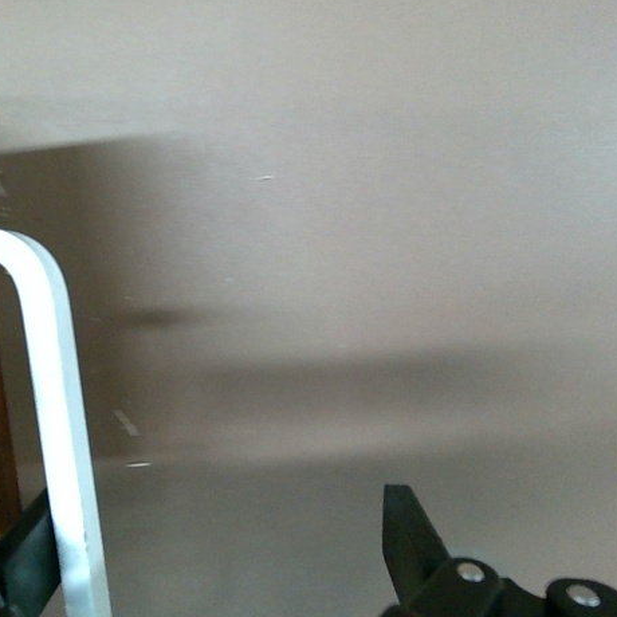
right shift needed to reach the white handle @ column 32, row 267?
no

